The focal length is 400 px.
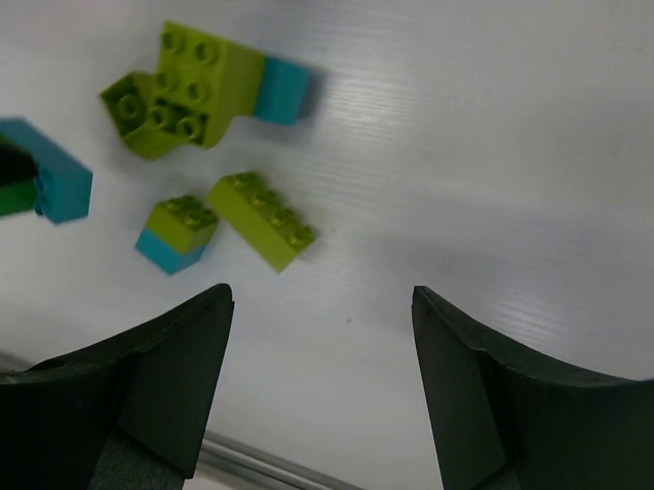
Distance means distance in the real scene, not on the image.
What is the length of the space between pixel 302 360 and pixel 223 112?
18.1 centimetres

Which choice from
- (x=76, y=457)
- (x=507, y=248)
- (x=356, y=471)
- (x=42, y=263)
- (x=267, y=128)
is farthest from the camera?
(x=42, y=263)

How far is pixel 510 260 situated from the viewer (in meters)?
0.228

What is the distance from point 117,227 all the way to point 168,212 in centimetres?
8.1

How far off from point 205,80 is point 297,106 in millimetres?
60

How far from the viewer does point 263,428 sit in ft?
1.036

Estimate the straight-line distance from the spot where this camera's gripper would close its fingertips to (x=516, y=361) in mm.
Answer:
83

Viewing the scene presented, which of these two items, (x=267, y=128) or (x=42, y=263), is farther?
(x=42, y=263)

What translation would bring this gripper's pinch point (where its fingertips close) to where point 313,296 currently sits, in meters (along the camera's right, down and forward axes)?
(-0.009, 0.018, 0.121)

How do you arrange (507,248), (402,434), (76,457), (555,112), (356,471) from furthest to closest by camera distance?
1. (356,471)
2. (402,434)
3. (507,248)
4. (555,112)
5. (76,457)

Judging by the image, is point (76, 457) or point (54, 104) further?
point (54, 104)

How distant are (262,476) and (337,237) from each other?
0.221 meters

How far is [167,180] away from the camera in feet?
0.911

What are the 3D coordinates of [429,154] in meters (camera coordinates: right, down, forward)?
(0.052, -0.049, 0.225)

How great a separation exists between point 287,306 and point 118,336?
185 millimetres

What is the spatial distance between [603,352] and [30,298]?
44.2cm

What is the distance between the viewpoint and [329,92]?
0.231 m

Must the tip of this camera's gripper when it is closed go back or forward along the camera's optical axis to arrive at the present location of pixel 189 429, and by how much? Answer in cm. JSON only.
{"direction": "back", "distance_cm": 4.0}

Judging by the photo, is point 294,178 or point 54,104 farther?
point 54,104

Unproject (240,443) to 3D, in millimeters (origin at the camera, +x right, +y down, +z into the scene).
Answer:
(-79, 166, 328)

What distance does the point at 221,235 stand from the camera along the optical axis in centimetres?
27.7

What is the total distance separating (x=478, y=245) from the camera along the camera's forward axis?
230 mm

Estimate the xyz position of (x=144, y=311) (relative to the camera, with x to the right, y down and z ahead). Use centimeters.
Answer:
(-15.2, 5.5, 31.7)

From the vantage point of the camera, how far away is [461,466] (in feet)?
0.293

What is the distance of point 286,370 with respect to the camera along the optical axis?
293 mm

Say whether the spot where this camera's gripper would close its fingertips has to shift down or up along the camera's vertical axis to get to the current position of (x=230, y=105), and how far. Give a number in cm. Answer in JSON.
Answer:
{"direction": "up", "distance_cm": 8.2}

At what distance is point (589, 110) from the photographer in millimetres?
198
